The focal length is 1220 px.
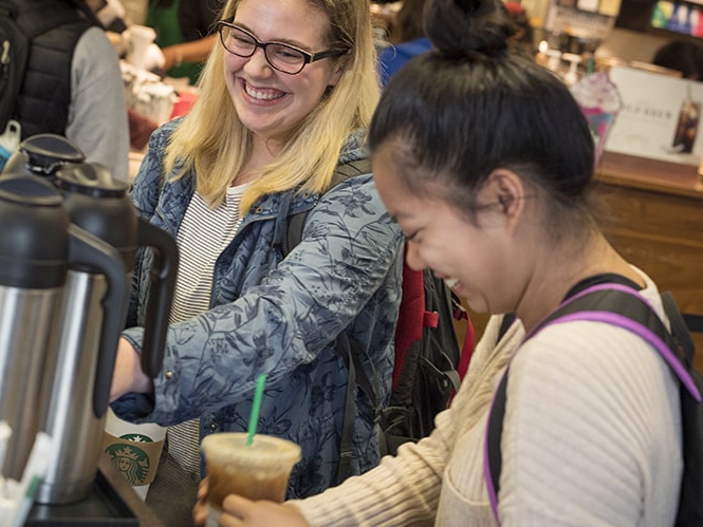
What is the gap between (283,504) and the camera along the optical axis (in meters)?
1.49

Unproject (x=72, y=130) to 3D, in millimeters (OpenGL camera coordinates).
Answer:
(-850, 406, -3697)

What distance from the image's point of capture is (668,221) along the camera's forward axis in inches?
225

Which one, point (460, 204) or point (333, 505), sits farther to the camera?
point (333, 505)

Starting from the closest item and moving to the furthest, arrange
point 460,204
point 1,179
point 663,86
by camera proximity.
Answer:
point 1,179 → point 460,204 → point 663,86

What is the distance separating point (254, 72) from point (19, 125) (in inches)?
72.6

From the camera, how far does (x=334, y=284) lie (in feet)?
5.96

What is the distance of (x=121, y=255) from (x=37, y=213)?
0.20 metres

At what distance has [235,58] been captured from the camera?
6.68 feet

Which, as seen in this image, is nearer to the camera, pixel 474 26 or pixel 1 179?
pixel 1 179

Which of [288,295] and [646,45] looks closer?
[288,295]

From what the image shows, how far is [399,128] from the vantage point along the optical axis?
1439 millimetres

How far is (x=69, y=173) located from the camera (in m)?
1.35

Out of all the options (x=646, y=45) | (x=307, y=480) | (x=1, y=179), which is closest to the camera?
(x=1, y=179)

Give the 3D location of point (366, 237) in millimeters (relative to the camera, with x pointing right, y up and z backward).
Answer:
(23, 41, -1885)

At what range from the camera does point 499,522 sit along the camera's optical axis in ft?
4.32

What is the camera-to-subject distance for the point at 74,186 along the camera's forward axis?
1311mm

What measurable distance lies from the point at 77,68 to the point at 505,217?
2.49m

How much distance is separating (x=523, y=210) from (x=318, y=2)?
754 mm

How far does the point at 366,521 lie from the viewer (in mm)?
1693

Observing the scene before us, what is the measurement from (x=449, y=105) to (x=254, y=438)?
45 cm

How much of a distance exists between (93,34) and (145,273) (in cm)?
168

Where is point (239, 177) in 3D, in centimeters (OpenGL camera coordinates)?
(-20, 15, -215)
